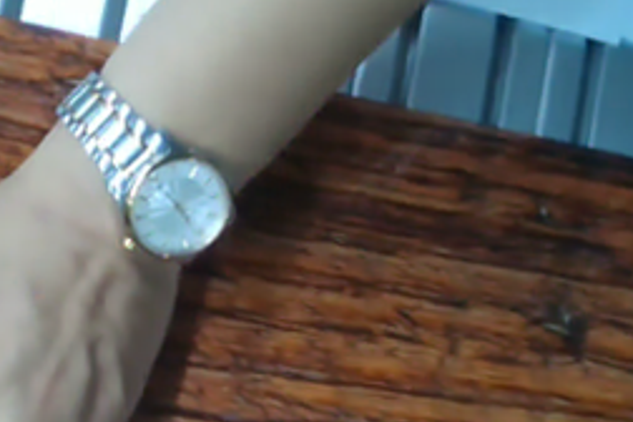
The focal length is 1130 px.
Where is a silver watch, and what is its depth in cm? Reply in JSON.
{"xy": [167, 184], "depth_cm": 37.2}
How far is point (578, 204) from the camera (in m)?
0.474
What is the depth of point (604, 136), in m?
0.481
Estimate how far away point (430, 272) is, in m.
0.461
